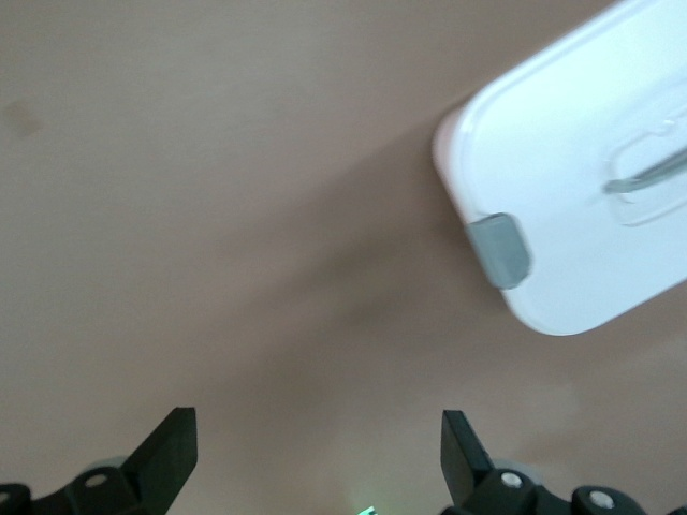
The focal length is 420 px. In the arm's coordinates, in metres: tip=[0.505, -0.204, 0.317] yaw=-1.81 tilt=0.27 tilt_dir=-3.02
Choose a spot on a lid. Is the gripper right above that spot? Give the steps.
Lid: pixel (561, 163)
Going straight down, the gripper lands at: (308, 221)
Gap right in the picture ≈ 0.208 m
Gap up in the picture ≈ 0.073 m
Picture right, in the arm's axes = (cos(yaw), sin(yaw)) = (cos(-1.81), sin(-1.81)) = (-0.237, -0.972)
Picture up, in the arm's axes = (-sin(yaw), cos(yaw)) = (0.972, -0.237)
Move = gap right * picture right + gap up * picture up = 0.208 * (-0.237, -0.972) + 0.073 * (0.972, -0.237) = (0.022, -0.219) m
Goal = tip + move = (0.505, -0.204) + (0.022, -0.219) = (0.527, -0.423) m
Length of the move = sqrt(0.022^2 + (-0.219)^2) = 0.220 m
Lined up (within 0.02 m)? 0.220 >= 0.02, so no
